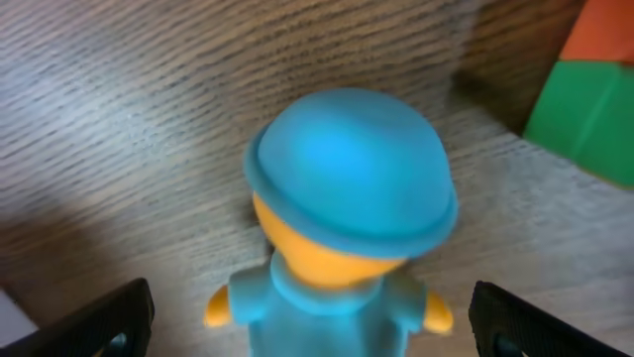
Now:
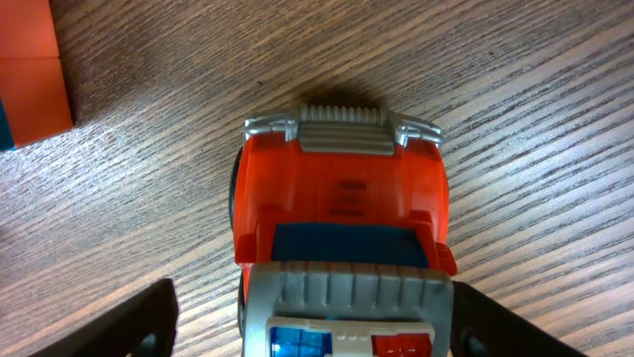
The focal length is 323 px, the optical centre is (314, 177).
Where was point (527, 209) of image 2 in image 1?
out of view
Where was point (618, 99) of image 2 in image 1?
out of view
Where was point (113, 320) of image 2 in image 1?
on the gripper
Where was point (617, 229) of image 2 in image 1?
out of view
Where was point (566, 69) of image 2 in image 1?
out of view
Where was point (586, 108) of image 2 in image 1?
out of view
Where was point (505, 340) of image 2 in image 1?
on the gripper
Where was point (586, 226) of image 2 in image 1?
out of view
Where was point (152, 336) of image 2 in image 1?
on the gripper
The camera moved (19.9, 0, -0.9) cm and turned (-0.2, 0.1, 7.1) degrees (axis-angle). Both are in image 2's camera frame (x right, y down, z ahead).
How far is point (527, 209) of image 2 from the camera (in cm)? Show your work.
Same point in image 1: out of view, so can't triangulate
Depth ≈ 12.5 cm
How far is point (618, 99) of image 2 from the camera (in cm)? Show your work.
Same point in image 1: out of view, so can't triangulate
Depth ≈ 10.8 cm
